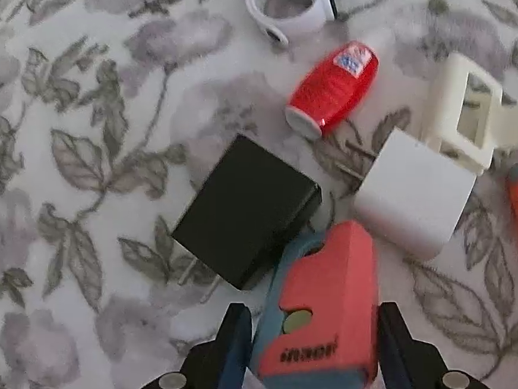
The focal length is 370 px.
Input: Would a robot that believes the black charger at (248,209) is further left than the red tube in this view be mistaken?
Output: no
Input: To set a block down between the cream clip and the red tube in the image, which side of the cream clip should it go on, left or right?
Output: left
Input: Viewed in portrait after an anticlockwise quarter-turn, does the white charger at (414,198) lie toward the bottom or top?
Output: top
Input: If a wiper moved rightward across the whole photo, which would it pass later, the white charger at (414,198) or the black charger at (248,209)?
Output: the white charger
